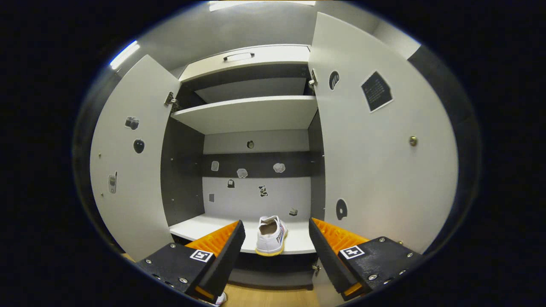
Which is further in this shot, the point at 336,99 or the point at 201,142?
the point at 201,142

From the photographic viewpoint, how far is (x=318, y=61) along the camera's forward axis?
0.233 metres

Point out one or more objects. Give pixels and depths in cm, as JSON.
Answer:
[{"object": "cabinet", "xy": [251, 114], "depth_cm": 42.4}, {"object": "shelved shoe", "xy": [270, 236], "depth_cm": 24.8}]

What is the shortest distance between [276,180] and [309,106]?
35.0 centimetres

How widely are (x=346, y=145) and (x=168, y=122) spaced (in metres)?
0.499

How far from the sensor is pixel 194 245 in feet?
0.249

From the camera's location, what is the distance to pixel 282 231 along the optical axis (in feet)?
1.043

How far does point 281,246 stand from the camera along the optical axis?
0.841ft

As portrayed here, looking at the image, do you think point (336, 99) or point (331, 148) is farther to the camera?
point (331, 148)

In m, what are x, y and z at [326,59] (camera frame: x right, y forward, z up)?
(0.105, 0.186, 0.215)

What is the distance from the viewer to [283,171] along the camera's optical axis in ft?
1.834

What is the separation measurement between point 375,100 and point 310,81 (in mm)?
266

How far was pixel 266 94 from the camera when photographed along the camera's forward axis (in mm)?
538

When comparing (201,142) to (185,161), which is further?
(201,142)

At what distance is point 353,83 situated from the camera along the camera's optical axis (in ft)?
0.421

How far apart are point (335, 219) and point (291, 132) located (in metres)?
0.452

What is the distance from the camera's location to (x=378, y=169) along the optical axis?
10.7 cm

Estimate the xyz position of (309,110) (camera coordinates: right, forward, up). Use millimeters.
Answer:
(113, 398, 165)
